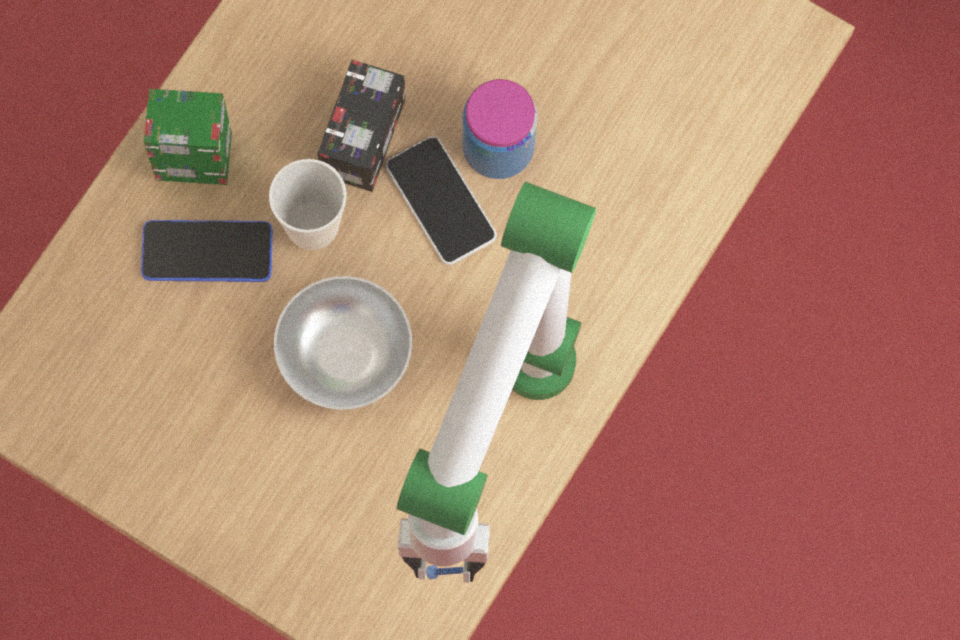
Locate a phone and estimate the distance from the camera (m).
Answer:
[207,251], 3.085 m

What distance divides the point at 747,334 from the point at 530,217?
1623 mm

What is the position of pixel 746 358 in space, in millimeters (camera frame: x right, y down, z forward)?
(406, 59, 4012)

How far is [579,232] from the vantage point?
2.441 meters

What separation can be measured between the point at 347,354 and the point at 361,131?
10.20 inches

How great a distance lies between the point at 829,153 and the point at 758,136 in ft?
3.239

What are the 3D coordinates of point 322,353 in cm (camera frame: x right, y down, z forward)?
(-18.3, 3.9, 305.7)

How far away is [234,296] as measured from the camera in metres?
3.079

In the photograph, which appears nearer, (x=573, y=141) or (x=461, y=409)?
(x=461, y=409)

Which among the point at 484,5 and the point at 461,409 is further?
the point at 484,5

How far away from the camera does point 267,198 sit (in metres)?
3.112

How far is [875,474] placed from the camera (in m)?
3.965

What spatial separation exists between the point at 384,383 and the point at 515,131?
326mm

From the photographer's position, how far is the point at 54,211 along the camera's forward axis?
4.063m

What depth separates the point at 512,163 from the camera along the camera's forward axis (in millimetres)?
3071

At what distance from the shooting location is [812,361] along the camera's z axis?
4012 mm

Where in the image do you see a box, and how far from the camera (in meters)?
(363, 123), 3.054 meters

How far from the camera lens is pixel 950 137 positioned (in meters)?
4.115
